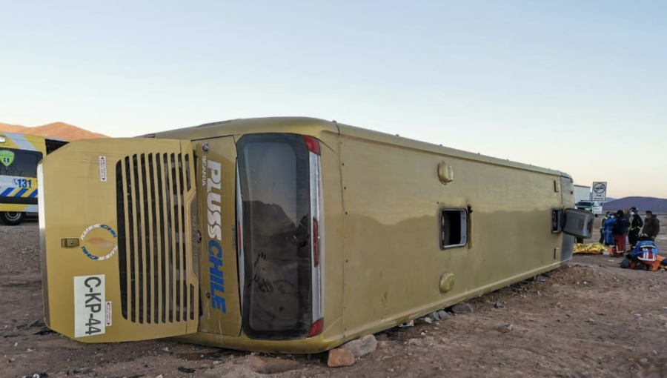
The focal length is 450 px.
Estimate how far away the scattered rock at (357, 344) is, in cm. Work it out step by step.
Edge pixels: (342, 347), (374, 335)
True size ≈ 31.2 cm
Size in the image = √((374 − 342)² + (347 − 335)²) = 34 px
Distance = focal length × true size ÷ size in the image = 450 × 31.2 ÷ 34 = 412.9 cm
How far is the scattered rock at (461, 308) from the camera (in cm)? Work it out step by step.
Edge pixels: (450, 309), (472, 308)
True size ≈ 30.7 cm
Size in the image = √((472 − 450)² + (309 − 308)²) = 22 px
Distance = focal length × true size ÷ size in the image = 450 × 30.7 ÷ 22 = 628.0 cm
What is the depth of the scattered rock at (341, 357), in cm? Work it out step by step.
Edge pixels: (327, 359), (355, 358)
True size ≈ 24.9 cm
Size in the image = √((355 − 327)² + (359 − 358)²) = 28 px
Distance = focal length × true size ÷ size in the image = 450 × 24.9 ÷ 28 = 400.2 cm
